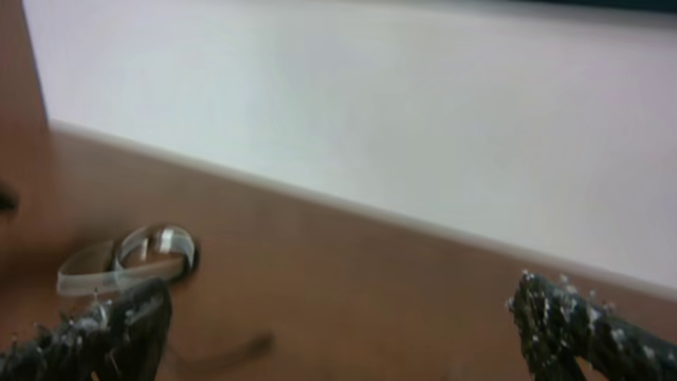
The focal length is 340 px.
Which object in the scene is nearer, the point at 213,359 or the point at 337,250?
the point at 213,359

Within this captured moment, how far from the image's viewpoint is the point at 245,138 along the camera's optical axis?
720 millimetres

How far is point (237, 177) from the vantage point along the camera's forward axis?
2.432 feet

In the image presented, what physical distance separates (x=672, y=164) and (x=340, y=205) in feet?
1.698

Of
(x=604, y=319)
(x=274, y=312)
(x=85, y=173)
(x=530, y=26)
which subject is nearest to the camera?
(x=604, y=319)

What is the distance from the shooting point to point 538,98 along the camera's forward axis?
1.704 ft

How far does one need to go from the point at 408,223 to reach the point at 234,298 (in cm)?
35.6

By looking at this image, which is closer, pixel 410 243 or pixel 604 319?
pixel 604 319

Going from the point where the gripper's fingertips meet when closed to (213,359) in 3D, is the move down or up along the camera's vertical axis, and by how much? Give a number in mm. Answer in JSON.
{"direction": "down", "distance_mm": 133}

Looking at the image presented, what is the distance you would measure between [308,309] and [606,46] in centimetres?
53.8

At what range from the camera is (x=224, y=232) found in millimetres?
543

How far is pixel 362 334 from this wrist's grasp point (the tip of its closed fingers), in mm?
324

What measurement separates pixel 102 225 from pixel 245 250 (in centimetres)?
22.3

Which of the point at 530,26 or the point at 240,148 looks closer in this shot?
the point at 530,26

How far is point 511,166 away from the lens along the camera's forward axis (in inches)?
22.19

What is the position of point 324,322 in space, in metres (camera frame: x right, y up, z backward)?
(-0.013, -0.155, -0.400)

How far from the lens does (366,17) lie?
0.564 metres

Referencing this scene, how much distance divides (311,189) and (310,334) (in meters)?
0.366

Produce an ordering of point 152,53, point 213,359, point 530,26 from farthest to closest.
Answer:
1. point 152,53
2. point 530,26
3. point 213,359

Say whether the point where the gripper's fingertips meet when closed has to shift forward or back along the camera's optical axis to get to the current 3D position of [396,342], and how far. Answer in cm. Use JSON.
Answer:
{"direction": "forward", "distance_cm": 29.1}

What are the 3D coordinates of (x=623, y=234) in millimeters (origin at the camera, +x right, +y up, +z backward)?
(460, -72, -542)

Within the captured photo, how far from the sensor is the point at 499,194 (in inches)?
23.03

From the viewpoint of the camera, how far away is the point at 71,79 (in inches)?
33.01

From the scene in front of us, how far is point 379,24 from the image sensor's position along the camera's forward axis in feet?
1.841

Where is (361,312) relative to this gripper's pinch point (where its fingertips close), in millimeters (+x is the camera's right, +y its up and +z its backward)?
(32, -118, -328)

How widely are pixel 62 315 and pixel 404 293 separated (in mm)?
395

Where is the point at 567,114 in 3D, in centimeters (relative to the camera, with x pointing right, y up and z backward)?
(35.1, 11.2, -51.4)
